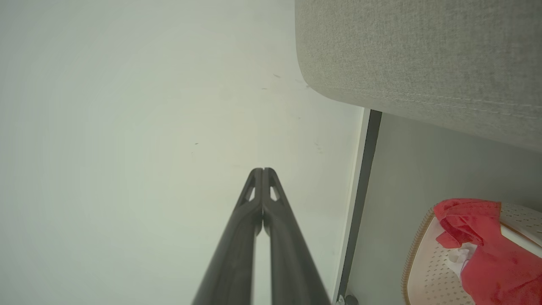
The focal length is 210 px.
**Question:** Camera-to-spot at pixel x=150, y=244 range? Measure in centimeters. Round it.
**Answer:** 75

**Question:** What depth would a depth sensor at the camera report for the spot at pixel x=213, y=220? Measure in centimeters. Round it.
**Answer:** 76

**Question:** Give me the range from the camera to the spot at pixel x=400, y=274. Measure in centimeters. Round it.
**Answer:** 65

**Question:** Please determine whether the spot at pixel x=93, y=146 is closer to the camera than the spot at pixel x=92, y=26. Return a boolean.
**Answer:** False

